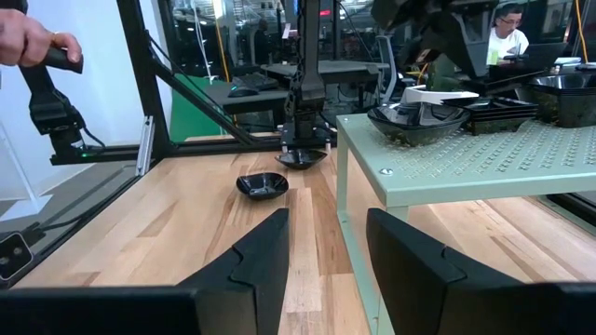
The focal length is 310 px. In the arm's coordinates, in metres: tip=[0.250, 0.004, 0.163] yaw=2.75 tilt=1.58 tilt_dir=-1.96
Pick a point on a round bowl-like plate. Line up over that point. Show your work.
Round bowl-like plate: at (416, 118)
Going straight down, the gripper lands: below the image
Gap right in the image ≈ 0.094 m
Gap up in the image ≈ 0.175 m
Image right, in the arm's axes = (cos(yaw), sin(yaw)) = (cos(2.75), sin(2.75)) = (-0.924, 0.382)
Image up, in the arm's axes = (-sin(yaw), cos(yaw)) = (-0.382, -0.924)
Move = gap right × image right + gap up × image up = 0.094 × (-0.924, 0.382) + 0.175 × (-0.382, -0.924) = (-0.154, -0.126) m
Goal = tip + move = (0.250, 0.004) + (-0.154, -0.126) = (0.096, -0.122) m
Distance to move = √((-0.154)² + (-0.126)²) = 0.199 m
Lined up before the move (within 0.02 m)? 0.199 ≥ 0.02, so no
